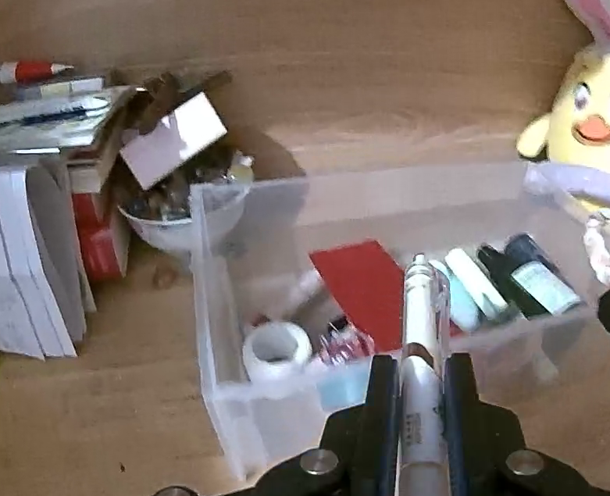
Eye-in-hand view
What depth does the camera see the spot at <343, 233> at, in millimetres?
345 mm.
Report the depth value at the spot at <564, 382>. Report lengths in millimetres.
261 mm.
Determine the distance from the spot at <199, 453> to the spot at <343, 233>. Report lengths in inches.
7.2 in.
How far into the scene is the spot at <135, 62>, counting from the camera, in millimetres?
350 mm.
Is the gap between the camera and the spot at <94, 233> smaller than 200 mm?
Nope.
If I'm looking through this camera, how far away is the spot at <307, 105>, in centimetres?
40.3 cm.
